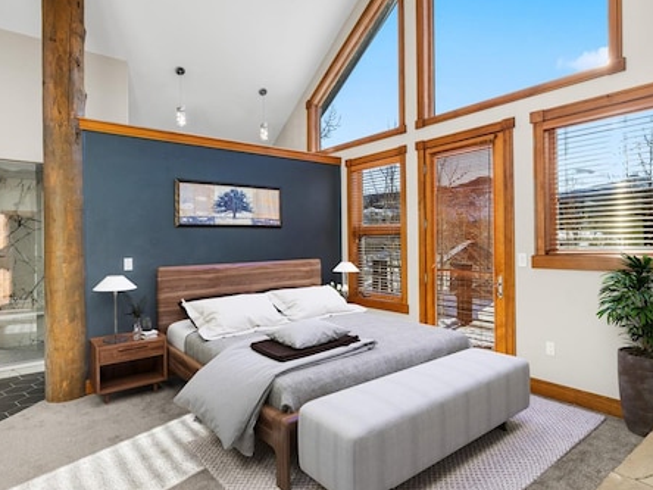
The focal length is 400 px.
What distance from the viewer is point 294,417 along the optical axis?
227cm

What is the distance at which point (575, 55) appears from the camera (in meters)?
3.27

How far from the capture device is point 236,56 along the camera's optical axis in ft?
17.2

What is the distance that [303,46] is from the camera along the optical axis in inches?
217

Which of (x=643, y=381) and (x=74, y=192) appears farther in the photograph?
(x=74, y=192)

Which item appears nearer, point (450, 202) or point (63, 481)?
point (63, 481)

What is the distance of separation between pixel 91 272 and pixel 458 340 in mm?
3265

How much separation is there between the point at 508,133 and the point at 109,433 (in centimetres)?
403

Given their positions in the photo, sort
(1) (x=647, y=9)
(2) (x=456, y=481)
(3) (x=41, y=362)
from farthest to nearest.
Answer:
(3) (x=41, y=362) > (1) (x=647, y=9) > (2) (x=456, y=481)

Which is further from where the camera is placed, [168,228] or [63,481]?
[168,228]

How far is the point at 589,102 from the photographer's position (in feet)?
10.2

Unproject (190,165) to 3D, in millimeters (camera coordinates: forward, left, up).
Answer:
(4275, 1417, 835)

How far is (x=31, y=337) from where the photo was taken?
4453 mm

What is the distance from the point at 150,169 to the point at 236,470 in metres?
2.87

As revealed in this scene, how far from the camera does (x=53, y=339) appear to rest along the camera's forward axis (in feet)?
11.7

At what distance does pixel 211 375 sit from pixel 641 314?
2.86 meters

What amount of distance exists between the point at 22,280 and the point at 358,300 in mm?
3773

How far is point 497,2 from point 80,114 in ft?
13.3

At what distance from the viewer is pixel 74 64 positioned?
3.64 meters

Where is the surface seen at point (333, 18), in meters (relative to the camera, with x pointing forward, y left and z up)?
(5.39, -0.10, 3.05)

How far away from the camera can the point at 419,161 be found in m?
4.44

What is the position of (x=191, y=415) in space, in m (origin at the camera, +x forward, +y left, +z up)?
(3.22, 1.04, -1.33)

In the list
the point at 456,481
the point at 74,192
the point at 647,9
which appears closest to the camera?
the point at 456,481
